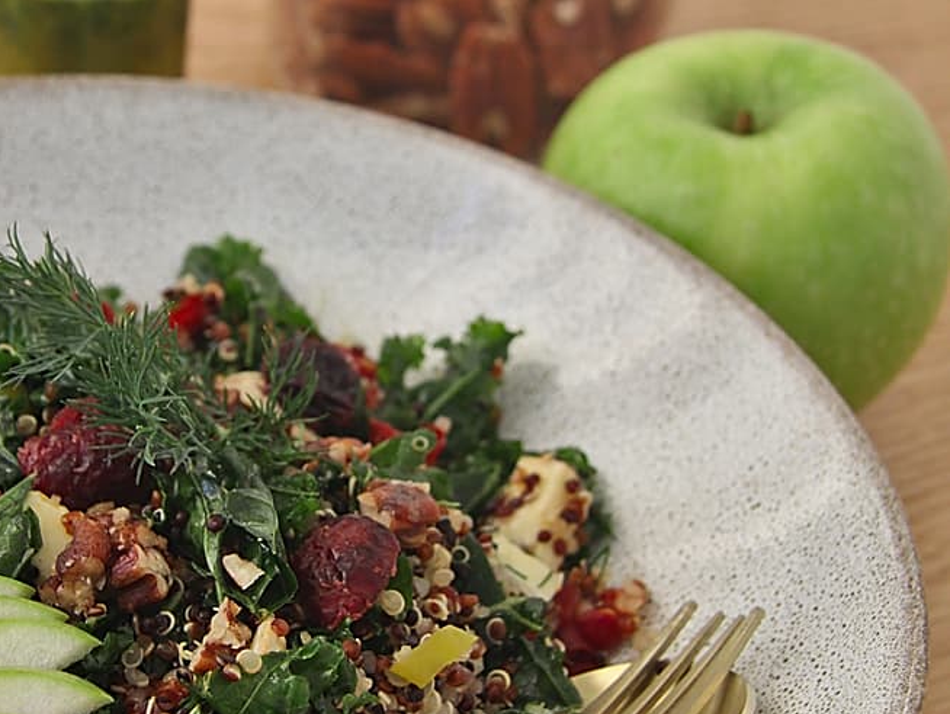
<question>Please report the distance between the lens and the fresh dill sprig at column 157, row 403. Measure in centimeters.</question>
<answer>49.5 centimeters</answer>
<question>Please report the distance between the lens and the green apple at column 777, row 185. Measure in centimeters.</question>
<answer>56.3 centimeters</answer>
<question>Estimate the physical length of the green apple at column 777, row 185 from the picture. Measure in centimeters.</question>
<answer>7.8 centimeters</answer>
